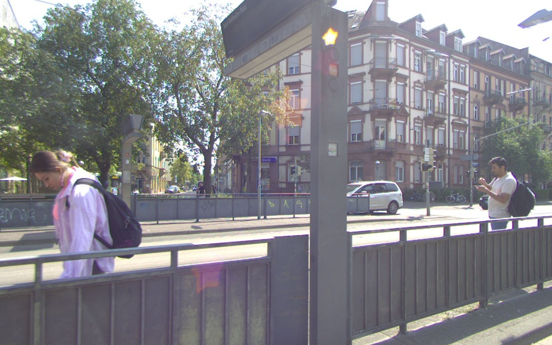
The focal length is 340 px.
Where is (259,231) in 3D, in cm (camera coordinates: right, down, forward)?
(-52, 174, 1033)

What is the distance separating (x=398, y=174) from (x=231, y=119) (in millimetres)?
20154

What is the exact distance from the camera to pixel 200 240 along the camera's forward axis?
28.8ft

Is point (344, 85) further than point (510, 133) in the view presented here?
No

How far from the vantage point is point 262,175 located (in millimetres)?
36807

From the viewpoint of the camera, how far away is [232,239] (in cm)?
886

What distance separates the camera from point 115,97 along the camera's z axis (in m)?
19.5

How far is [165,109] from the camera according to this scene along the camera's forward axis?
61.7 feet

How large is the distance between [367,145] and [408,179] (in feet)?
19.4

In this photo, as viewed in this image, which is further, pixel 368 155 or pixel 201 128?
pixel 368 155

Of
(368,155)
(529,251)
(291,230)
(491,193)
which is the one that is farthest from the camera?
(368,155)

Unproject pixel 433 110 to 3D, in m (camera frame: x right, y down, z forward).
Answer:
(16.86, -6.33, 37.21)

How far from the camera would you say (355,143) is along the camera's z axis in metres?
33.4

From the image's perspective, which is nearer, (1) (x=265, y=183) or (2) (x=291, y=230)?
(2) (x=291, y=230)

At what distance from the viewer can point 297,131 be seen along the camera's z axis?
1412 inches

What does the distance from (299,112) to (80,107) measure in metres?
22.5

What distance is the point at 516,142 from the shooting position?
3672cm

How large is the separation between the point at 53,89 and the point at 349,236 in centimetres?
1997

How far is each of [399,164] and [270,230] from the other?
26672 mm

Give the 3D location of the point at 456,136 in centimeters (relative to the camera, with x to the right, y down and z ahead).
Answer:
(2039, -386, 3927)

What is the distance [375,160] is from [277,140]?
36.5ft

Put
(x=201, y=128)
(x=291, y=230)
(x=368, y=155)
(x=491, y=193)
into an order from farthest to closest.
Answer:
1. (x=368, y=155)
2. (x=201, y=128)
3. (x=291, y=230)
4. (x=491, y=193)

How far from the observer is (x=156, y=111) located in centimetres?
1879
